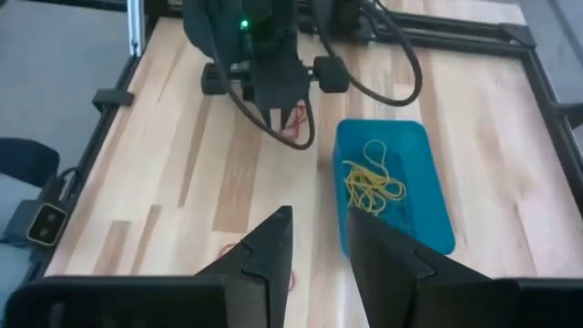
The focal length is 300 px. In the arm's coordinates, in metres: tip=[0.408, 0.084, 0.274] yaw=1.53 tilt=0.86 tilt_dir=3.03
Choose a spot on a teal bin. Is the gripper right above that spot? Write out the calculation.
Teal bin: at (415, 214)
Going straight down, the gripper lands at: (281, 293)
Offset right in the image ≈ 0.186 m
Offset up in the image ≈ 0.106 m
Image right, in the arm's axes = (cos(yaw), sin(yaw)) = (cos(1.53), sin(1.53)) = (0.041, 0.999)
Image up, in the arm's axes = (-sin(yaw), cos(yaw)) = (-0.999, 0.041)
Move = offset right × image right + offset up × image up = 0.186 × (0.041, 0.999) + 0.106 × (-0.999, 0.041) = (-0.098, 0.190) m
New position = tip + move = (0.408, 0.084) + (-0.098, 0.190) = (0.310, 0.274) m
Length of the move = √((-0.098)² + 0.190²) = 0.214 m
Lined up (within 0.02 m)? 0.214 ≥ 0.02, so no
